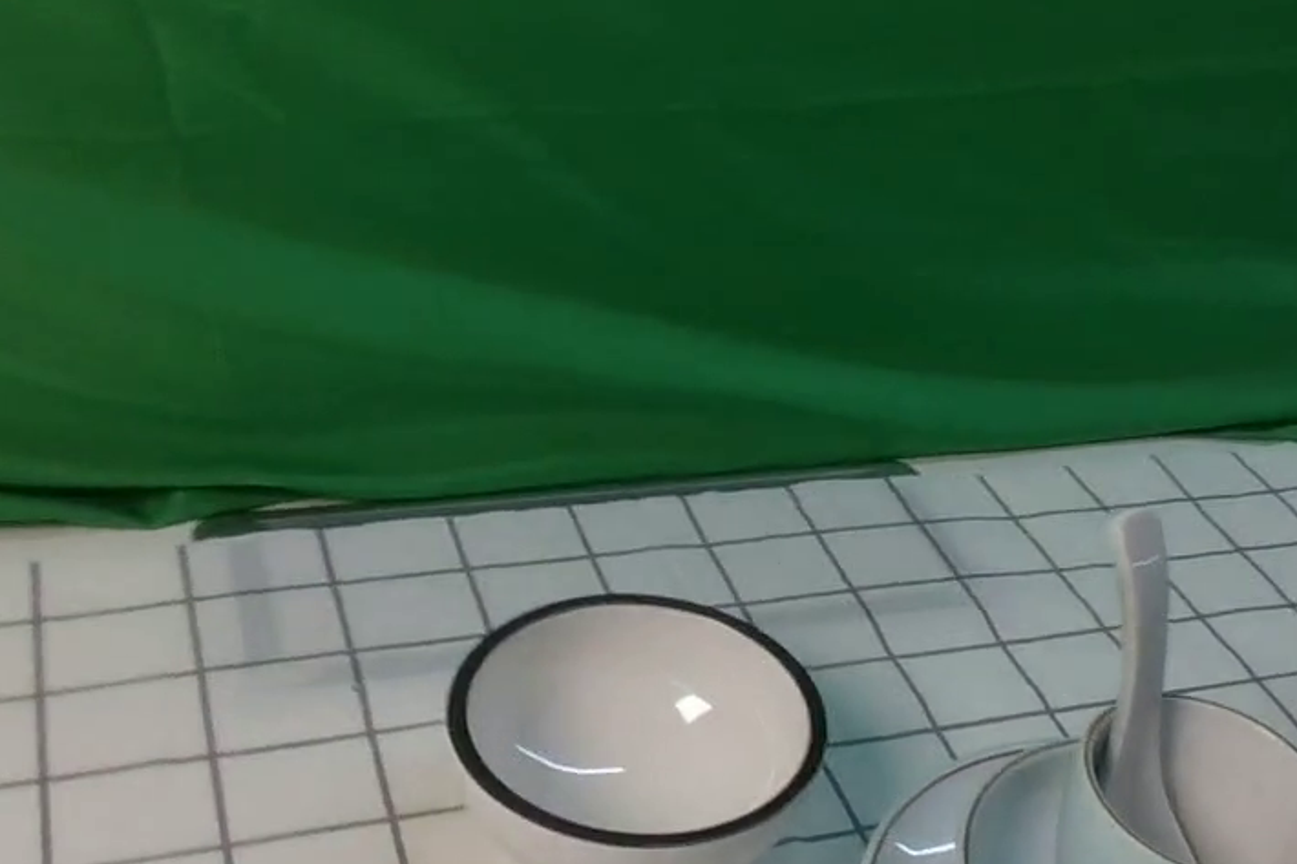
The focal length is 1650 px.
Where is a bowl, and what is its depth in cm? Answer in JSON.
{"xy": [638, 722], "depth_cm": 52.8}
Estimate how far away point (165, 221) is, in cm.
56.9
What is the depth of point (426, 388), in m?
0.632
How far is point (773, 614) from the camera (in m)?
0.631
